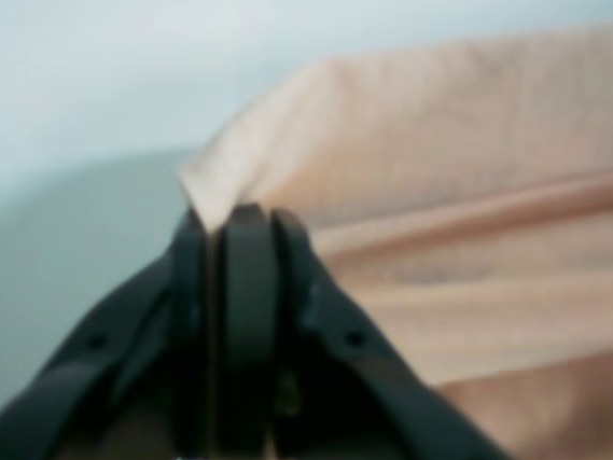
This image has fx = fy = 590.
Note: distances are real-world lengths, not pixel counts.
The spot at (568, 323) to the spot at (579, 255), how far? 0.7 inches
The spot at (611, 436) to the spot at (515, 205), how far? 2.5 inches
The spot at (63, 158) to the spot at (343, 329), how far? 6.2 inches
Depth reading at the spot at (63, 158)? 8.2 inches
